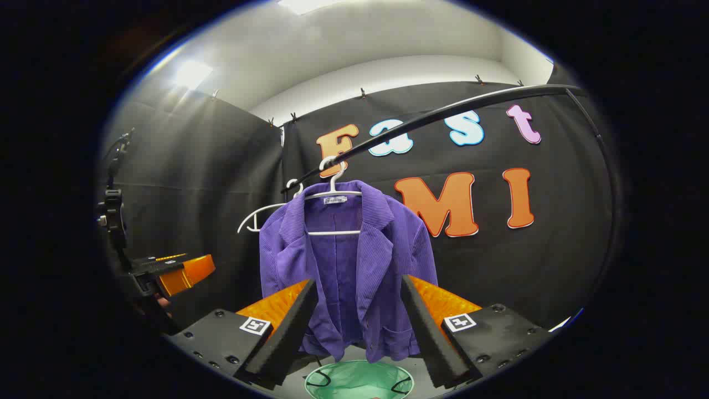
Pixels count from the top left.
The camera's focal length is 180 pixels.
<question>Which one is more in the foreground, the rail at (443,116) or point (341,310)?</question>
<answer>The rail at (443,116).</answer>
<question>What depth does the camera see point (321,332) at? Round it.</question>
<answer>35 cm.</answer>
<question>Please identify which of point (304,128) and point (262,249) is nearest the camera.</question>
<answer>Point (262,249).</answer>
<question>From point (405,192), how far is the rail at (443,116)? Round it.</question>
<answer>66 cm.</answer>
